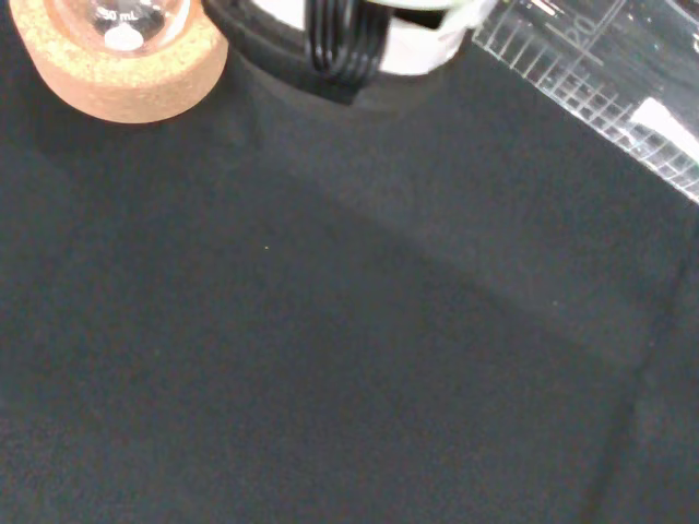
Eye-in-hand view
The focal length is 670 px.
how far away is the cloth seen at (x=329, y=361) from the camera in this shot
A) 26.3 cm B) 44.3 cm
A)
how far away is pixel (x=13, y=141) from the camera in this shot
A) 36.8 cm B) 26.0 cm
B)
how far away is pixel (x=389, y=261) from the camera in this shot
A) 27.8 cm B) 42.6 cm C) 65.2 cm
A)
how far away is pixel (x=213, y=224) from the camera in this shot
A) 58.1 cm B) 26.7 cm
B)
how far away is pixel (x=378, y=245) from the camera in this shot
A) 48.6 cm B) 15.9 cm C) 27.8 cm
C)
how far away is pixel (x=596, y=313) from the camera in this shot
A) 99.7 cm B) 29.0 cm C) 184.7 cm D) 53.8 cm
B)
